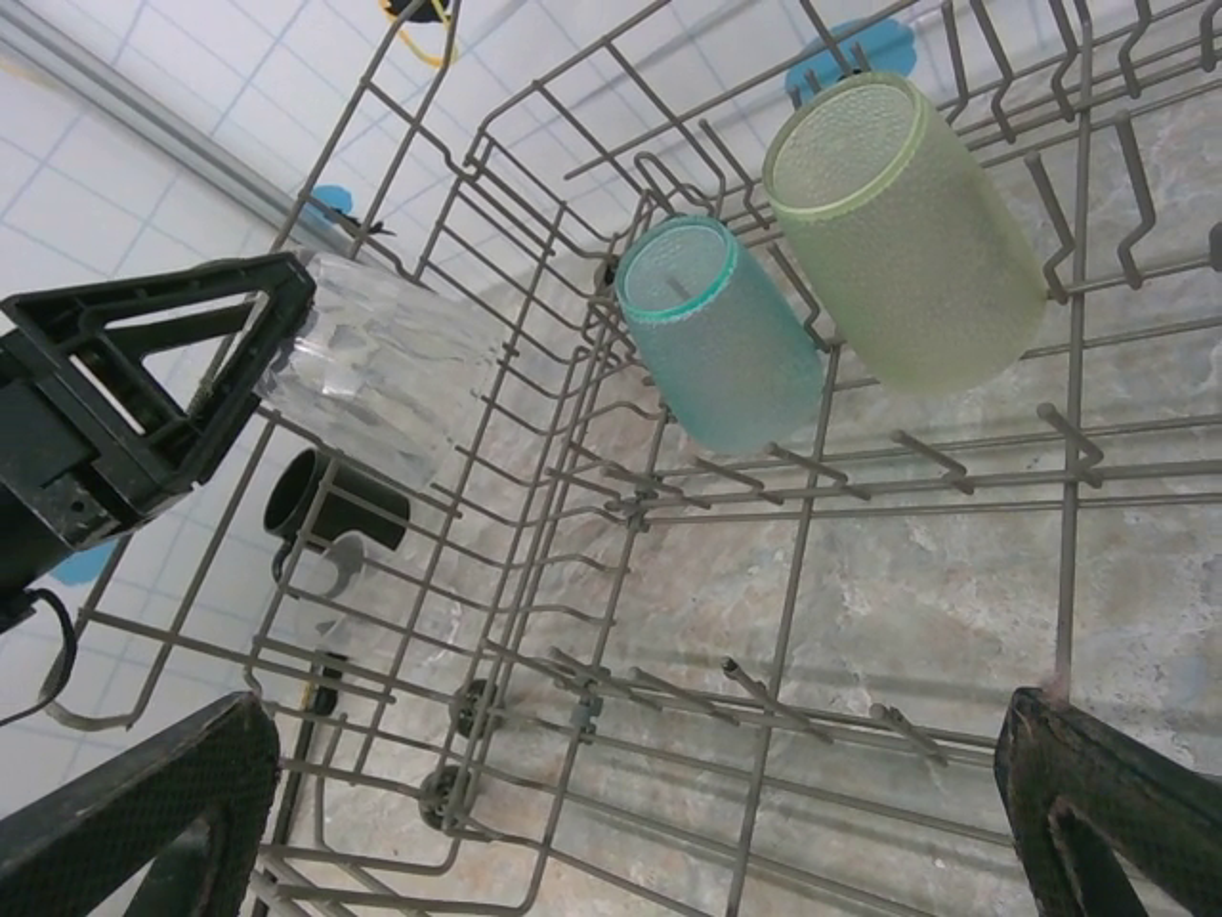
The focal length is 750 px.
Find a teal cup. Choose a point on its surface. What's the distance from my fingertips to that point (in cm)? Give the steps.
Where the fingertips would meet: pixel (634, 732), depth ≈ 9.5 cm
Teal cup: pixel (726, 335), depth ≈ 30.6 cm
Forward = object depth - fingertip depth = 30.6 - 9.5 = 21.1 cm
Right of the fingertips ≈ 4.2 cm
Down from the fingertips ≈ -8.5 cm
Straight-line distance = √(forward² + right² + down²) = √(21.1² + 4.2² + (-8.5)²) = 23.1 cm
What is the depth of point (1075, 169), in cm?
36.7
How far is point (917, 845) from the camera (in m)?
0.279
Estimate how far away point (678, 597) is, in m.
0.416
